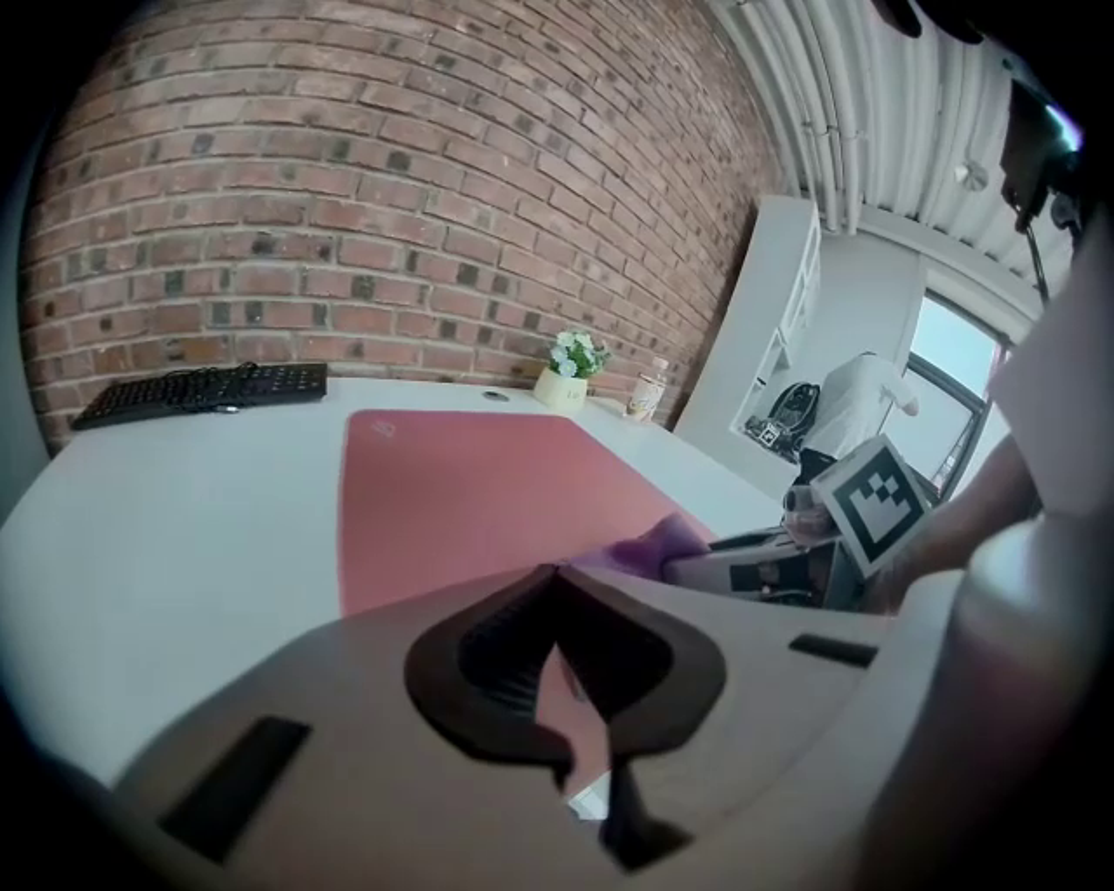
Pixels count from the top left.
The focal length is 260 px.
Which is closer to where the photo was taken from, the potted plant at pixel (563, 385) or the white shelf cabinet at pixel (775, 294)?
The potted plant is closest.
